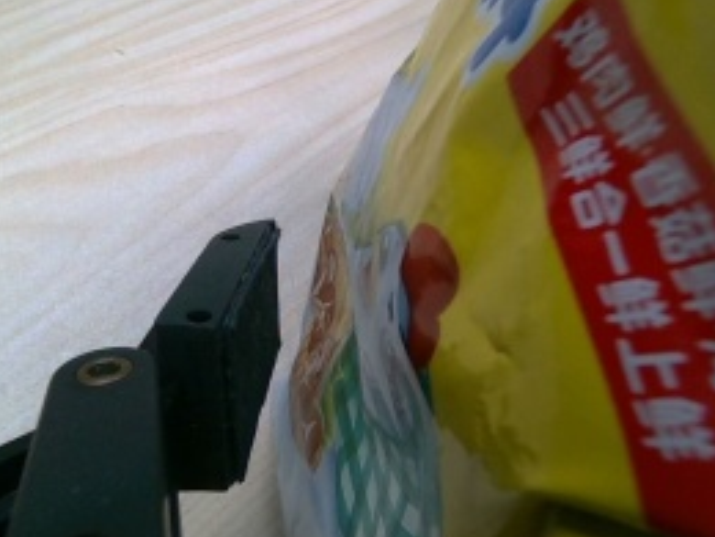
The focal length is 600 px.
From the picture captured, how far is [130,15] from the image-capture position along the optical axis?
20.2 cm

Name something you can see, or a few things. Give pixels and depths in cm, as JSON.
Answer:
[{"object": "pouch", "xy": [644, 282], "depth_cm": 4.8}]

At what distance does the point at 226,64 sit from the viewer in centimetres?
20.4

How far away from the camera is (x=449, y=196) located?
66 mm

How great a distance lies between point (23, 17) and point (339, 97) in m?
0.10

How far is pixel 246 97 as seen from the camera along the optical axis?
0.651 feet

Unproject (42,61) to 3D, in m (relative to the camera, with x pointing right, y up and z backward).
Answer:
(-0.095, 0.062, -0.181)

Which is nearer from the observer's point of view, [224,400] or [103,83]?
[224,400]

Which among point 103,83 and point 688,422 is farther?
point 103,83

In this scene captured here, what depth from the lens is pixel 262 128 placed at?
19.3cm

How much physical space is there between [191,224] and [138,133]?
3.5 cm

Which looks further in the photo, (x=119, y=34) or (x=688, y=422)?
(x=119, y=34)

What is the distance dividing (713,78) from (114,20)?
0.20 m

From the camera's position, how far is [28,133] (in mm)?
167

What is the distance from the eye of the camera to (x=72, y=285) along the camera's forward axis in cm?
14.9

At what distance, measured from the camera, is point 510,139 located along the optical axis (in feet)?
0.20

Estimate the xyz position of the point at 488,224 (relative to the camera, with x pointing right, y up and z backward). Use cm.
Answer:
(1.4, 0.5, -6.2)

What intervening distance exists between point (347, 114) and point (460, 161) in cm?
14.9
